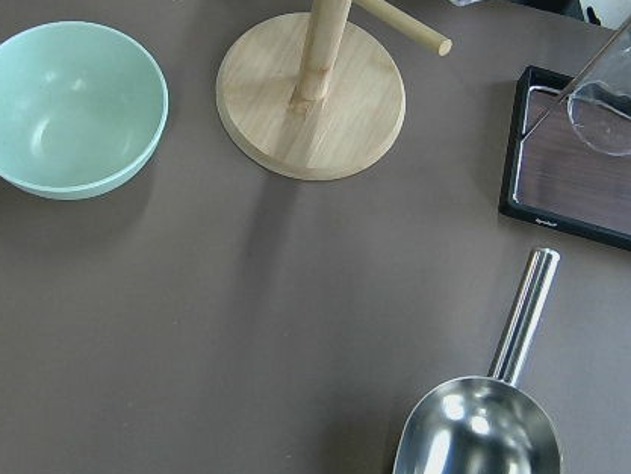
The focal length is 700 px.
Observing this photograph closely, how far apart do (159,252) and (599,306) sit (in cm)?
32.0

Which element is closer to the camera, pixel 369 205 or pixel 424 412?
pixel 424 412

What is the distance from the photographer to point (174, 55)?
55.0cm

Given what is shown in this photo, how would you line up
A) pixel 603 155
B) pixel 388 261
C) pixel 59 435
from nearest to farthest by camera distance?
pixel 59 435, pixel 388 261, pixel 603 155

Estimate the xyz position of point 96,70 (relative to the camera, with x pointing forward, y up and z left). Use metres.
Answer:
(0.499, 0.122, 0.161)

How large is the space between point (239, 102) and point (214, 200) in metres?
0.081

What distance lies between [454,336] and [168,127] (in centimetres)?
26.0

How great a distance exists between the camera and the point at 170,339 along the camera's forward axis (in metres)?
0.470

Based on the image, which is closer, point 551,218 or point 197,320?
point 197,320

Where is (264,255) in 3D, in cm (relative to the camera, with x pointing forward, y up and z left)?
(50.1, -1.3, 3.7)

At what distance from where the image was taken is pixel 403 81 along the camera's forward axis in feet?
1.878

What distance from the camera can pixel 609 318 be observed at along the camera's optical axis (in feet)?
1.717

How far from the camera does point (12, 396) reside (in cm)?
44.2

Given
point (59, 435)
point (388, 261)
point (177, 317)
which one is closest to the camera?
point (59, 435)

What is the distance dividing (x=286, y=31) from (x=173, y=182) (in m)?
0.159

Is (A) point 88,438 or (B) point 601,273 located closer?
(A) point 88,438

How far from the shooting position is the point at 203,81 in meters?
0.545

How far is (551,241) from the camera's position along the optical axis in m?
0.540

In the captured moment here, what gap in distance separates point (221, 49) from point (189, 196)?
0.134 meters

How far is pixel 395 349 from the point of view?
1.612ft

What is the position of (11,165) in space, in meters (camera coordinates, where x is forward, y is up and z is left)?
(0.461, 0.048, 0.206)

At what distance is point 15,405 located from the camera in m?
0.441

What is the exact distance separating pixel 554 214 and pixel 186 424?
0.305 m
